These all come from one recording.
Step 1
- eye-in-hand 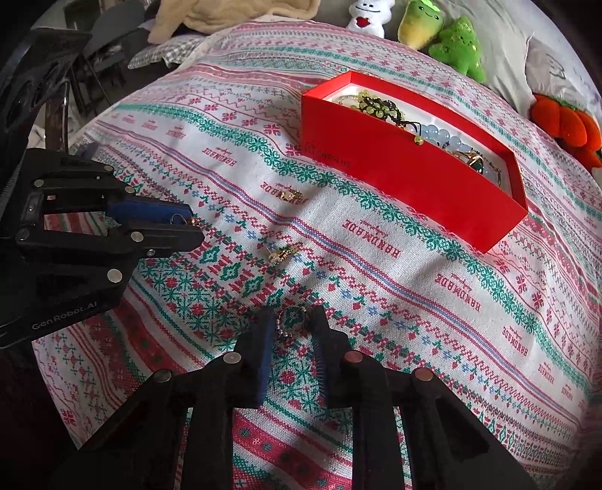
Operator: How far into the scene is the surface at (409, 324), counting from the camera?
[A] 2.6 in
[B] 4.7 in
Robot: B
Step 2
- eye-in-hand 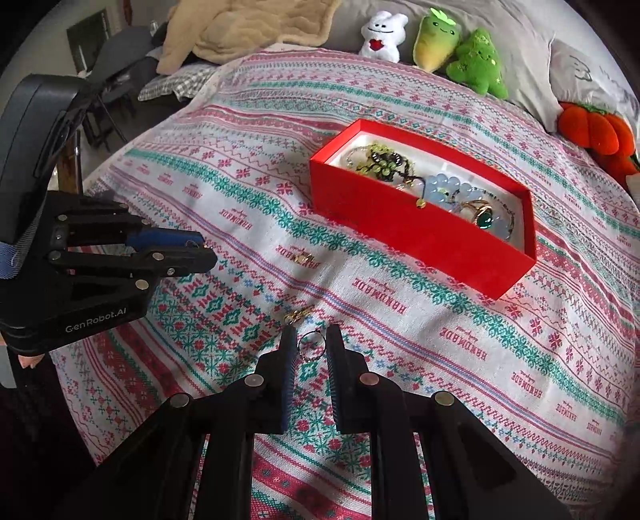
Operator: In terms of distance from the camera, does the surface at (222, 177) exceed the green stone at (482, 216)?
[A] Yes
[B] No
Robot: A
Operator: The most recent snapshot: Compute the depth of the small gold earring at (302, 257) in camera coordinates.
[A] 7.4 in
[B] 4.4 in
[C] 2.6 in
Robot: A
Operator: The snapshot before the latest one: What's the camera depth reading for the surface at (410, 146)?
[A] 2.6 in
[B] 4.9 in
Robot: B
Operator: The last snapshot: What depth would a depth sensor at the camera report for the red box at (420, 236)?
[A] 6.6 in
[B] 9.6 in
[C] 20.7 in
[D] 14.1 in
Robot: A
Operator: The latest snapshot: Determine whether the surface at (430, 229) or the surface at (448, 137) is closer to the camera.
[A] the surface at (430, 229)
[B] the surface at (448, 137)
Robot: A
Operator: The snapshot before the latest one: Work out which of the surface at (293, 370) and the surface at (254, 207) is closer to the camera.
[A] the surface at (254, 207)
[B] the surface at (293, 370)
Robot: B
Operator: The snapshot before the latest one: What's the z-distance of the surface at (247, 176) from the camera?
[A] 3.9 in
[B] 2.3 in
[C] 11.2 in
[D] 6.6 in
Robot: D
